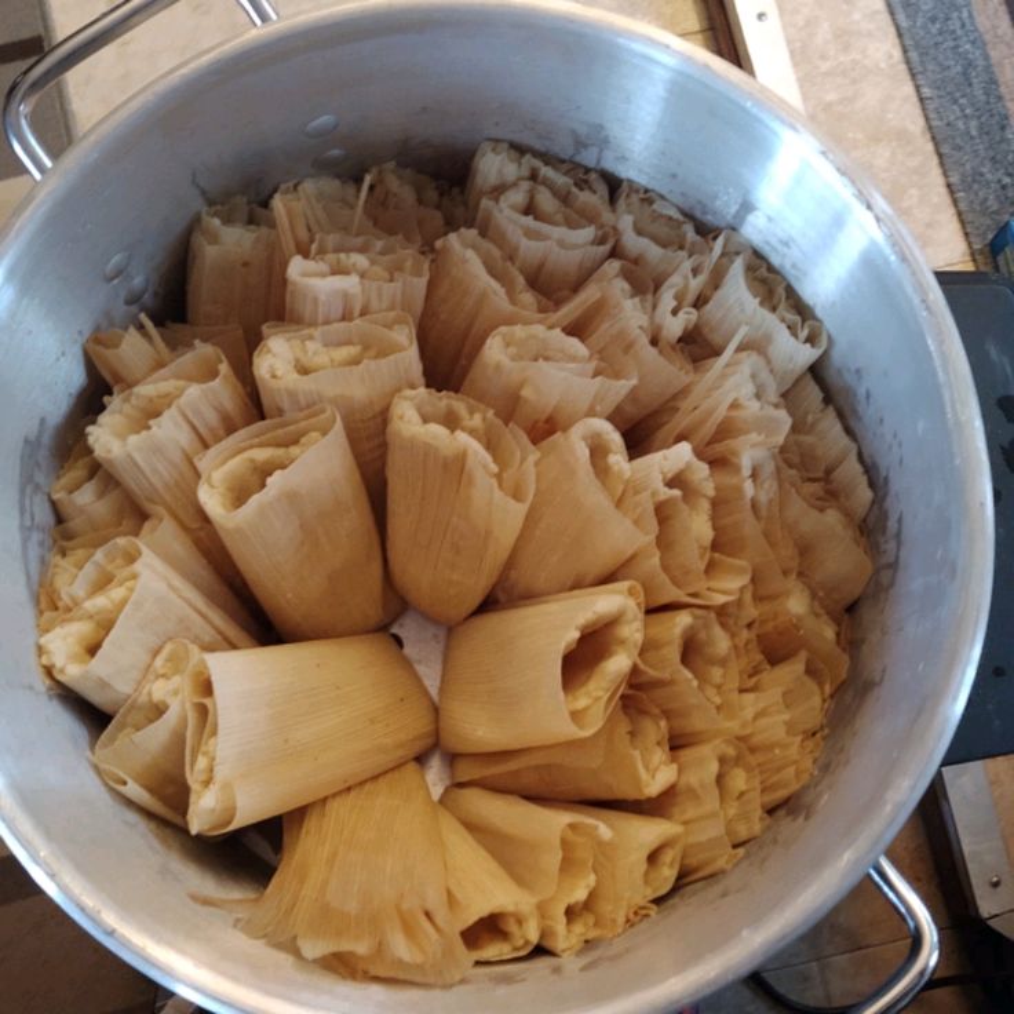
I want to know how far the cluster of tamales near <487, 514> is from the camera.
69.0 cm
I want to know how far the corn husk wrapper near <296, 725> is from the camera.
68.0 cm
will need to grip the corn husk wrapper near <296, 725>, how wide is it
6.8 cm
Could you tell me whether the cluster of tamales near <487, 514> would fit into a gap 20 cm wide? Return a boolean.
False
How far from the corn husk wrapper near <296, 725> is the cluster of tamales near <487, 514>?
12.3 cm
